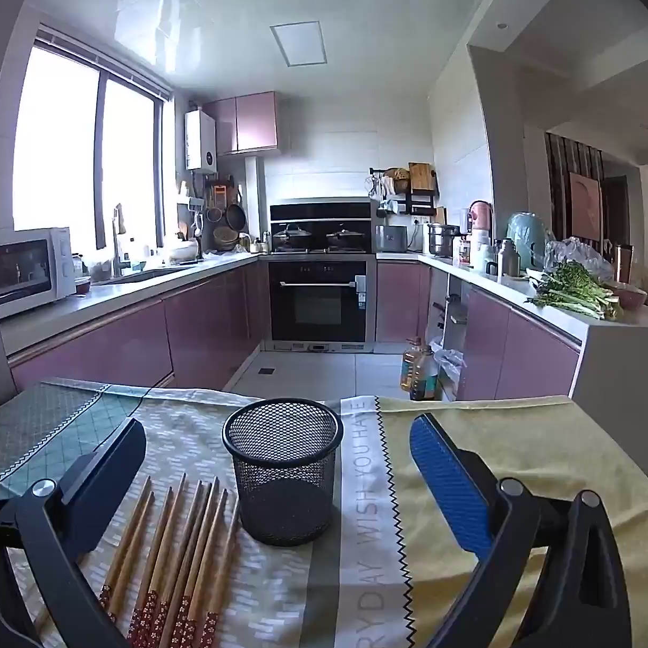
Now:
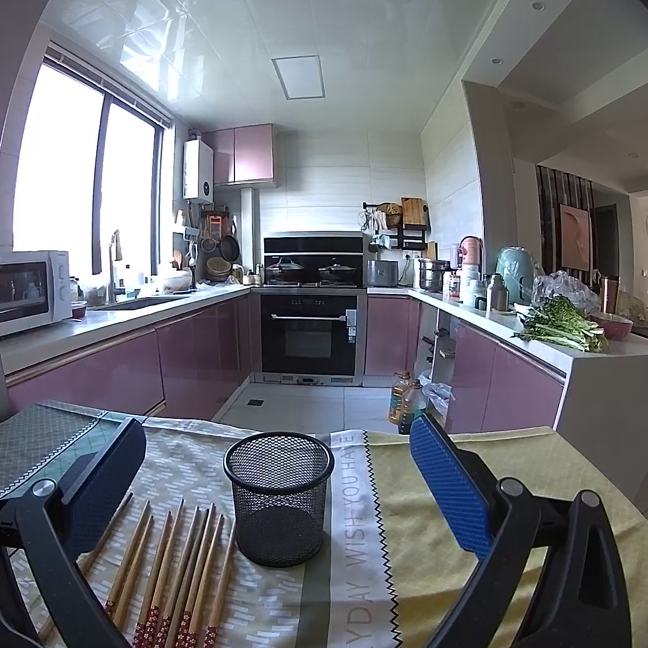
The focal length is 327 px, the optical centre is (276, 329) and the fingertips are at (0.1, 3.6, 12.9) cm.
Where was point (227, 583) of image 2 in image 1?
[229, 564]
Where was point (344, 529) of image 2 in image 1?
[355, 503]
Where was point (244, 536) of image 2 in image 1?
[248, 513]
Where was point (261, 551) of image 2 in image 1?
[266, 529]
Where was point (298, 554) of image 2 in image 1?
[306, 532]
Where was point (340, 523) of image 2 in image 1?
[351, 497]
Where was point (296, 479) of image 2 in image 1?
[302, 450]
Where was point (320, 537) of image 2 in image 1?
[329, 512]
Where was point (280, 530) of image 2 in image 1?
[286, 506]
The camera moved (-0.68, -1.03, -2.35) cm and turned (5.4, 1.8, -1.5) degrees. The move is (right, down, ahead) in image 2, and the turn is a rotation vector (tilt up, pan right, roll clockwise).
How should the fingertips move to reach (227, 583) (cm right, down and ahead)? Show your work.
In image 1: (229, 564)
Lens distortion: too large to triangulate
Depth by eye ≈ 21.0 cm
Right of the camera ≈ -4.1 cm
Down from the camera ≈ 21.3 cm
From the fingertips = (right, down, depth) − fingertips = (-4.1, 21.3, 21.0) − (0.1, 3.6, 12.9) = (-4.2, 17.7, 8.1) cm
Between the fingers? no
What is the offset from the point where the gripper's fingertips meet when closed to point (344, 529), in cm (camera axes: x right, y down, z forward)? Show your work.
In image 1: (355, 503)
Lens distortion: too large to triangulate
Depth by eye ≈ 27.6 cm
Right of the camera ≈ 6.7 cm
Down from the camera ≈ 19.8 cm
From the fingertips = (right, down, depth) − fingertips = (6.7, 19.8, 27.6) − (0.1, 3.6, 12.9) = (6.6, 16.2, 14.7) cm
Between the fingers? no
